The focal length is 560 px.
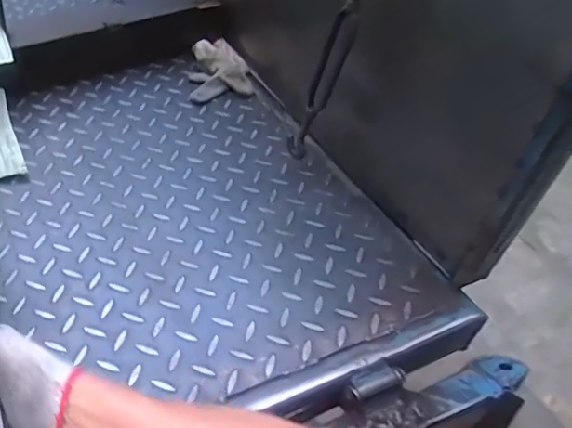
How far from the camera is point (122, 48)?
1060mm

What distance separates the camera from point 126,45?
1.057 meters

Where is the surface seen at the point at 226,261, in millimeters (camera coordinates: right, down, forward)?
(-76, 58, 698)

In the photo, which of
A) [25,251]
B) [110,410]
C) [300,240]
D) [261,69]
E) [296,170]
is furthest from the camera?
[261,69]

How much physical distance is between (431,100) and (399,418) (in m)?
0.343

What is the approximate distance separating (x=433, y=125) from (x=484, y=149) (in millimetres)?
68

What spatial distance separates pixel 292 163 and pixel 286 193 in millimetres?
56

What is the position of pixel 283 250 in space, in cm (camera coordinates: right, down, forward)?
(-0.9, 4.4, 72.5)

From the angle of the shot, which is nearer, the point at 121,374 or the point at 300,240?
the point at 121,374

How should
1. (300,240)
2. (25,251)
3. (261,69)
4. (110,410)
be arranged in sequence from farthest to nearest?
(261,69), (300,240), (25,251), (110,410)

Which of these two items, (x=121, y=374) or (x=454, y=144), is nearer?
(x=121, y=374)

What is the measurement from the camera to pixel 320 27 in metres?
0.845

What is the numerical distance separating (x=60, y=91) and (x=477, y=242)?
25.52 inches

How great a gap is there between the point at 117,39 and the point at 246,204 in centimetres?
51.6

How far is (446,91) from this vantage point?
64.9 cm

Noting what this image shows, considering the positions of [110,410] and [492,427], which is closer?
[110,410]

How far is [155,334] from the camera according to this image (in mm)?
613

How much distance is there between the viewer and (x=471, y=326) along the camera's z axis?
27.99 inches

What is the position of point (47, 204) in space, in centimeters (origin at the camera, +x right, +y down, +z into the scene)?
(-32.0, -1.2, 71.2)

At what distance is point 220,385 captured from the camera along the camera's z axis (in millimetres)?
590

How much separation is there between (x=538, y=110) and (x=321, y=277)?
28.9 cm

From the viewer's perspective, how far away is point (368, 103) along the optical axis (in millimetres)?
764

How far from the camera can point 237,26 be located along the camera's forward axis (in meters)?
1.021
